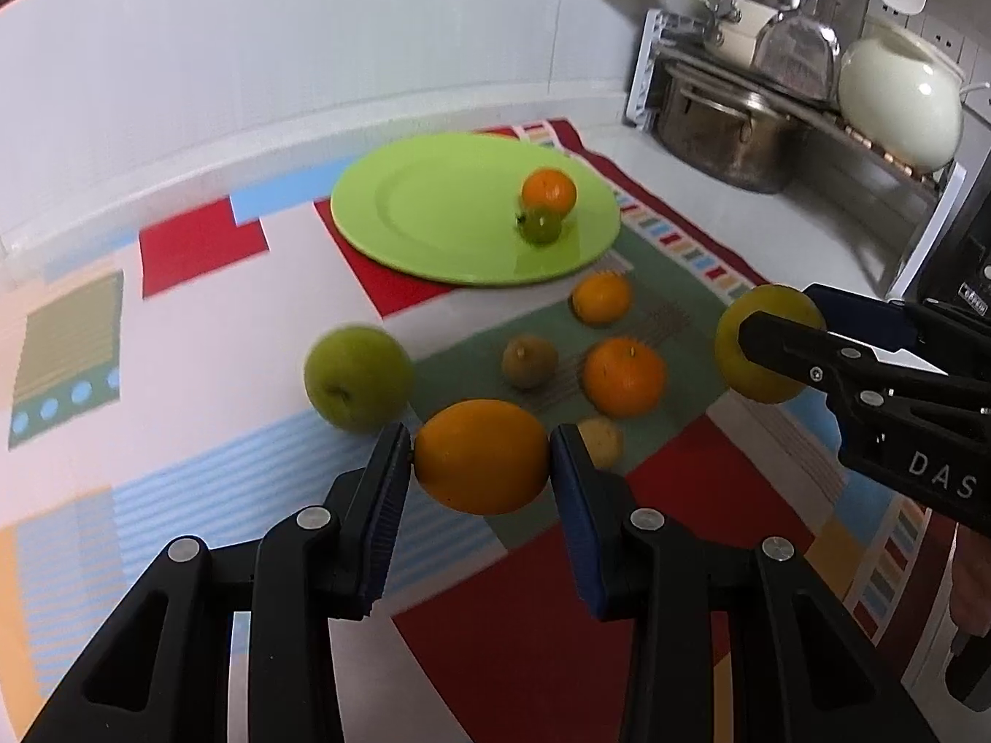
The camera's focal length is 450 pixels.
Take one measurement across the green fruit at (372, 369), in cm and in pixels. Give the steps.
Actual span: about 4.7 cm
Opposite edges: (314, 407), (404, 349)
Span in pixels = sqrt((404 - 314)^2 + (407 - 349)^2) = 107 px
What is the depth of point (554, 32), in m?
0.41
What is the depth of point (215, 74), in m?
0.27
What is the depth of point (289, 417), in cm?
20.5
